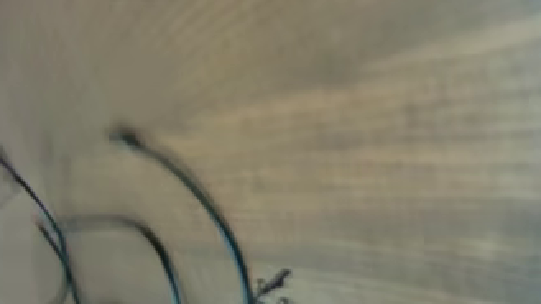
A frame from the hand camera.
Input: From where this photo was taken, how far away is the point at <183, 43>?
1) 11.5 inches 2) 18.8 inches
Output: 1)
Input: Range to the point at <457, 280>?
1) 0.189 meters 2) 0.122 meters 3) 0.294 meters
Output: 1)
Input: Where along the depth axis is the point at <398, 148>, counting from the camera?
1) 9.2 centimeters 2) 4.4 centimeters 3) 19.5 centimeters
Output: 3)
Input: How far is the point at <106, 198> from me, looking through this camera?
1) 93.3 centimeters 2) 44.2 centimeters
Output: 2)
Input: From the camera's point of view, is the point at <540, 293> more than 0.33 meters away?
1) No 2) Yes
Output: 1)
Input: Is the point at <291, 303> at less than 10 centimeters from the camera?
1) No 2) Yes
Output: 1)
